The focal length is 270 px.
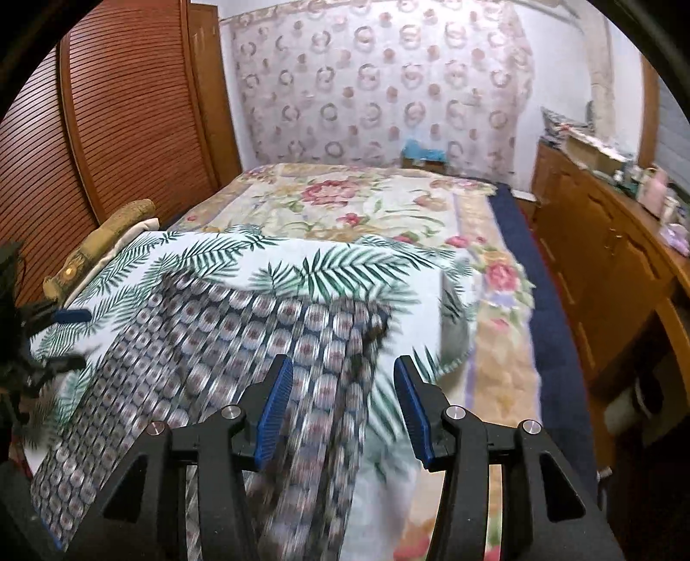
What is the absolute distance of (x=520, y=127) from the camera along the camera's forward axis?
1.358m

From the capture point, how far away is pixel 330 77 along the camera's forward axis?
4.839 feet

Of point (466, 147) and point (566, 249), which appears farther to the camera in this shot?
point (466, 147)

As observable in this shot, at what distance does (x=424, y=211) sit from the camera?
1.013 meters

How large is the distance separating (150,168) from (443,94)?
1857mm

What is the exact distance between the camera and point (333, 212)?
1042mm

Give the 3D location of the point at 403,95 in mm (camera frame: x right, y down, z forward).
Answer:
(431, -1430, 1472)

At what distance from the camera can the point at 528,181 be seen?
5.314ft

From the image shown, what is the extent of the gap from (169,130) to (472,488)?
140.6cm

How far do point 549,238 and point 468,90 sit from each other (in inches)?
46.01

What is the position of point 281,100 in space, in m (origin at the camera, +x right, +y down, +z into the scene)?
(-0.497, -1.553, 1.667)

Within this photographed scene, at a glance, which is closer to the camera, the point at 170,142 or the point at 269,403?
the point at 269,403

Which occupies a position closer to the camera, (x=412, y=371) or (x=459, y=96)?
(x=412, y=371)

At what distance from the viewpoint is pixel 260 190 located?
1230mm

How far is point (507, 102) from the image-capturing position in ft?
4.055

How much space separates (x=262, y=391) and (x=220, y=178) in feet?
5.008

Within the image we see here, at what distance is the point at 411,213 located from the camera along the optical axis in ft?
3.283
